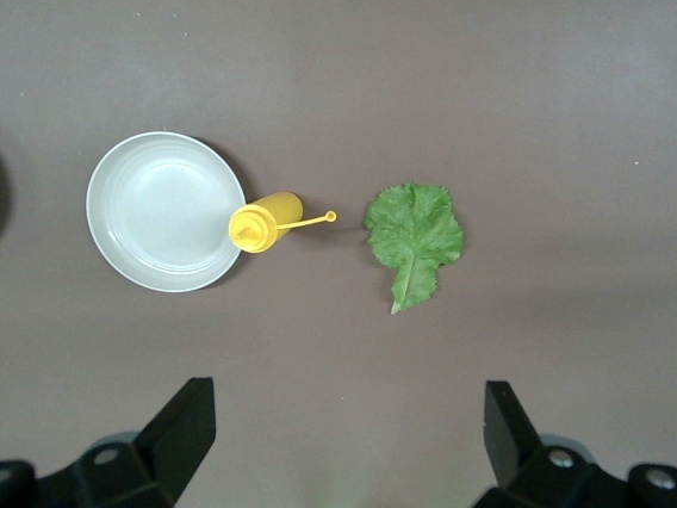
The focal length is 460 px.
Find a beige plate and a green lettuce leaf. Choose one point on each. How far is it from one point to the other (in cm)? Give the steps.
Beige plate: at (162, 214), depth ≈ 58.1 cm
Green lettuce leaf: at (414, 234), depth ≈ 57.1 cm
Difference in the image plane ≈ 31.8 cm
Depth difference = 58.1 − 57.1 = 1.0 cm
Total distance = √(difference in the image plane² + depth difference²) = √(31.8² + 1.0²) = 31.8 cm
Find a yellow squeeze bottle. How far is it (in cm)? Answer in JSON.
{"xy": [264, 224], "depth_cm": 43.0}
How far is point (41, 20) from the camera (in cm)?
54.6
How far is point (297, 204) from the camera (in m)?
0.555
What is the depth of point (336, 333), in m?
0.612
